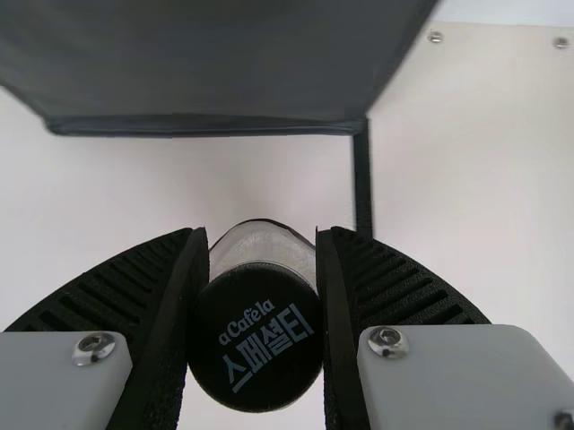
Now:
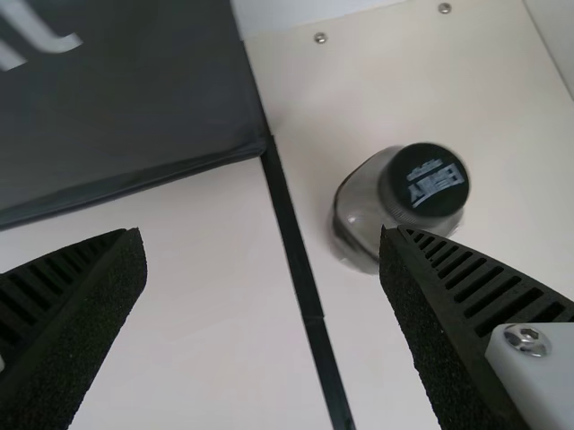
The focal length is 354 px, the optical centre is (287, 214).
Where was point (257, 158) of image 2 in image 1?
[350, 136]
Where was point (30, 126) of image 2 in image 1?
[195, 42]
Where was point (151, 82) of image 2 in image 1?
[325, 34]
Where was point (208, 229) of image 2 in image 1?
[285, 192]
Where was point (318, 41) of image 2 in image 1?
[432, 40]
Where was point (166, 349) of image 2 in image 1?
hidden
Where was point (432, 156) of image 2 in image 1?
moved
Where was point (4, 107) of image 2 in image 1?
[192, 16]
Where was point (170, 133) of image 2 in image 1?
[297, 88]
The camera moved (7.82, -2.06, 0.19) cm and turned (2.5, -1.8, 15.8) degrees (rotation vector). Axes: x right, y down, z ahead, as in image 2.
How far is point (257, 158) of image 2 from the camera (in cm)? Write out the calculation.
In image 1: (350, 136)
Lens distortion: small
With the camera's turn undone = (350, 136) rotated by (-2.5, 1.8, -15.8) degrees = (339, 136)
Disparity in x = 339 − 257 = 82 px
Pixels from centre = 339 − 287 = 52 px
Depth = (focal length × move right − pixels from centre × move ahead) / disparity = (354 × 7.82 − 52 × 0.19) / 82 = (2768.28 − 9.88) / 82 = 2758.4 / 82 = 33.6 cm
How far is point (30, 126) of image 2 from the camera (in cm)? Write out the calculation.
In image 1: (195, 42)
Lens distortion: small
With the camera's turn undone = (195, 42) rotated by (-2.5, 1.8, -15.8) degrees = (168, 91)
Disparity in x = 168 − 30 = 138 px
Pixels from centre = 168 − 287 = -119 px
Depth = (focal length × move right − pixels from centre × move ahead) / disparity = (354 × 7.82 − (-119) × 0.19) / 138 = (2768.28 − (-22.61)) / 138 = 2790.89 / 138 = 20.2 cm
